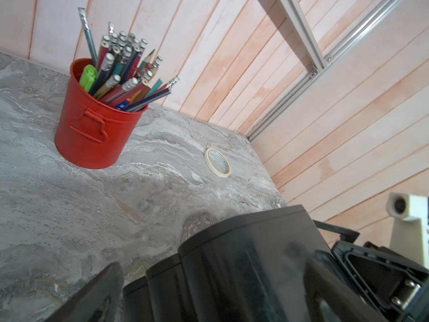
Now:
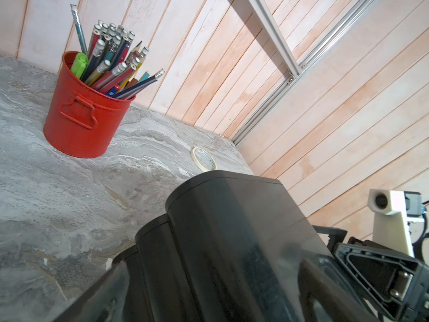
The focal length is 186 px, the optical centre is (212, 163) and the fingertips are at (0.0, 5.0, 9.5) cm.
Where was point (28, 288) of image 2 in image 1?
[39, 318]
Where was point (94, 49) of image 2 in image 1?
[102, 62]
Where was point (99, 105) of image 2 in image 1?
[108, 119]
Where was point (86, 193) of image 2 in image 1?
[97, 208]
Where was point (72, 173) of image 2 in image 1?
[83, 186]
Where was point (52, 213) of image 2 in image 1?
[63, 233]
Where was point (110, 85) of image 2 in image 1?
[120, 99]
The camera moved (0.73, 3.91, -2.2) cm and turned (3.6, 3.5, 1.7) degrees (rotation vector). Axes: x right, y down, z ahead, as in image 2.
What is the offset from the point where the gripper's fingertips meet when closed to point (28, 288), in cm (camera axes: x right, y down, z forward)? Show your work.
Match in image 1: (39, 318)
Lens distortion: small
With the camera's turn undone = (39, 318) rotated by (-3.6, -3.5, -1.7) degrees = (10, 356)
Shift in y = 356 - 288 = 68 px
Pixels from centre = 356 - 163 = 193 px
Depth = (focal length * move down - pixels from centre * move ahead) / shift = (186 * 3.91 - 193 * (-2.2)) / 68 = (727.26 - (-424.6)) / 68 = 1151.86 / 68 = 16.9 cm
Right of the camera ~ -16.8 cm
Down from the camera ~ 10.7 cm
From the fingertips = (right, down, depth) - fingertips = (-16.8, 10.7, 16.9) - (0.0, 5.0, 9.5) = (-16.8, 5.7, 7.4) cm
Would the fingertips close on that exact spot? no
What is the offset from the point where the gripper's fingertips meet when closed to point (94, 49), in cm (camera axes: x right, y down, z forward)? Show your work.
Match in image 1: (102, 62)
Lens distortion: small
With the camera's turn undone = (102, 62) rotated by (-3.6, -3.5, -1.7) degrees = (87, 77)
Shift in y = 77 - 49 = 28 px
Pixels from centre = 77 - 163 = -86 px
Depth = (focal length * move down - pixels from centre * move ahead) / shift = (186 * 3.91 - (-86) * (-2.2)) / 28 = (727.26 - 189.2) / 28 = 538.06 / 28 = 19.2 cm
Right of the camera ~ -12.2 cm
Down from the camera ~ -11.1 cm
From the fingertips = (right, down, depth) - fingertips = (-12.2, -11.1, 19.2) - (0.0, 5.0, 9.5) = (-12.2, -16.1, 9.7) cm
Would the fingertips close on that exact spot? no
